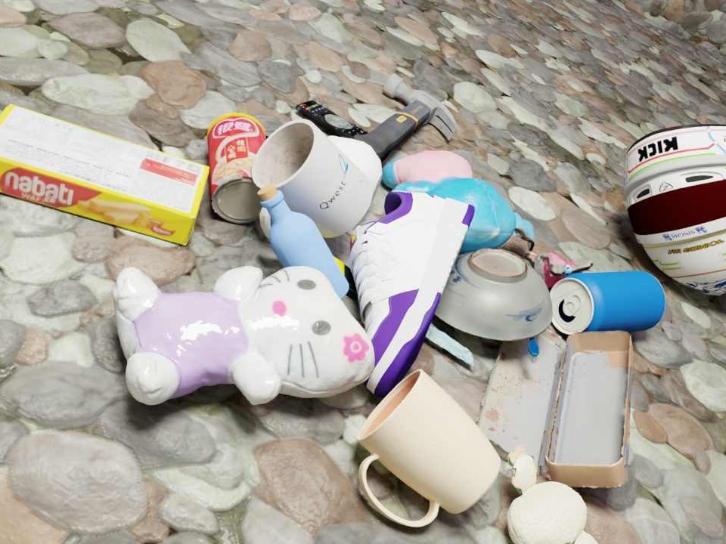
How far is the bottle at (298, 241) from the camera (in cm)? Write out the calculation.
Endpoints: (265, 186), (343, 298)
Physical span ≈ 13.3 cm
Span in the image = √((343 − 265)² + (298 − 186)²) = 136 px
Focal length ≈ 690 px
Distance = focal length × physical span / span in the image = 690 × 13.3 / 136 = 67.5 cm
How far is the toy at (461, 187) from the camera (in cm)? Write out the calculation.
Endpoints: (420, 152), (531, 248)
Physical span ≈ 18.9 cm
Span in the image = √((531 − 420)² + (248 − 152)²) = 147 px
Distance = focal length × physical span / span in the image = 690 × 18.9 / 147 = 88.7 cm
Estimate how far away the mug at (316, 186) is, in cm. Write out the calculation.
Endpoints: (268, 136), (368, 211)
Physical span ≈ 12.9 cm
Span in the image = √((368 − 268)² + (211 − 136)²) = 125 px
Distance = focal length × physical span / span in the image = 690 × 12.9 / 125 = 71.2 cm
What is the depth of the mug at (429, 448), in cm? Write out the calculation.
Endpoints: (375, 406), (474, 504)
Physical span ≈ 11.7 cm
Span in the image = √((474 − 375)² + (504 − 406)²) = 139 px
Distance = focal length × physical span / span in the image = 690 × 11.7 / 139 = 58.1 cm
